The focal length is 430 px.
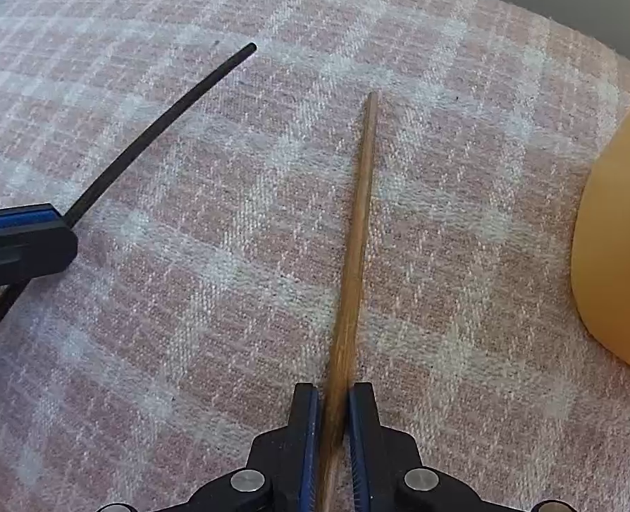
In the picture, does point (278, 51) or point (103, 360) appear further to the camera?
point (278, 51)

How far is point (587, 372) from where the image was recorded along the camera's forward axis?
116mm

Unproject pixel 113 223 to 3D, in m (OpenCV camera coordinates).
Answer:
(-0.075, -0.013, 0.149)

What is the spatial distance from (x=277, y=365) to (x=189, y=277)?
0.041m

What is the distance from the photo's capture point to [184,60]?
0.178 meters

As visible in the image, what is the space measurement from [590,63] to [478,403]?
0.170 m

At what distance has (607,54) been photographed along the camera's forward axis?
16.7 centimetres

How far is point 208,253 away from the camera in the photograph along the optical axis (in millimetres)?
141

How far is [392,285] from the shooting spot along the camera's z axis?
0.133m

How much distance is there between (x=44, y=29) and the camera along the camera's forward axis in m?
0.206

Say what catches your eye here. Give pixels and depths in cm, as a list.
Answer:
- wooden chopstick (351, 266): 13.4 cm

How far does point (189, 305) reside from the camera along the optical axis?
0.135 metres

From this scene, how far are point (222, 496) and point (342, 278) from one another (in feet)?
0.260

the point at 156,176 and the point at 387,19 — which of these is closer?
the point at 156,176

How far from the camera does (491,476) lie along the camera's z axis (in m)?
0.108

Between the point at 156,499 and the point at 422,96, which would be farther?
the point at 422,96

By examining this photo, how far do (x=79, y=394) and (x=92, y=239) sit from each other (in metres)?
0.057

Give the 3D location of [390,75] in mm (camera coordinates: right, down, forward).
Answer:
(30, -74, 165)
